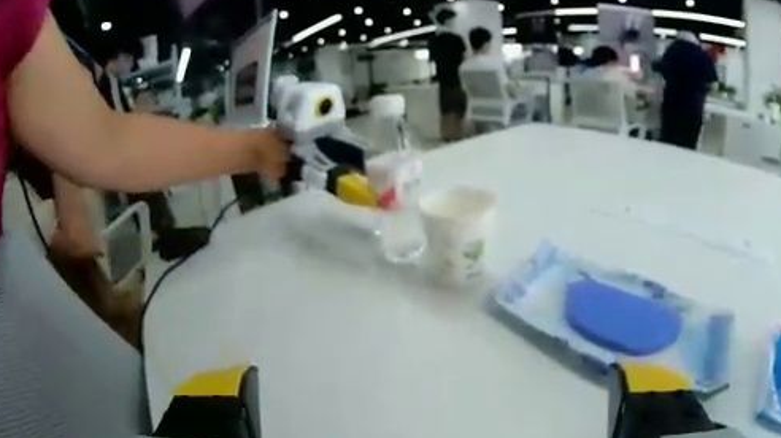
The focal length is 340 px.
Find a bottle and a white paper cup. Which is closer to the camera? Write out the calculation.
Bottle: pixel (396, 167), depth ≈ 32.4 cm
White paper cup: pixel (459, 229), depth ≈ 28.2 cm
Comparison: 28.2 < 32.4
Closer: white paper cup
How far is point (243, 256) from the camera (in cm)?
40.8
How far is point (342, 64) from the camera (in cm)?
449.5
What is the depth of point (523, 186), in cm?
55.3
